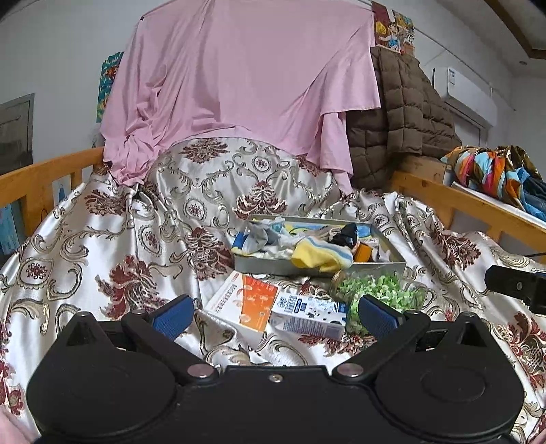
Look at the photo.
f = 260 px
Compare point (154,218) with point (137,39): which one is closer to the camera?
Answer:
Point (154,218).
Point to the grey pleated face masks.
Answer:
No grey pleated face masks visible.
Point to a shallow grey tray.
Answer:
(270,265)
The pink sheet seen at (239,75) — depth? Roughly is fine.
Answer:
101 centimeters.
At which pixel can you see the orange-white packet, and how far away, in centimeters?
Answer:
(246,299), 33 centimeters
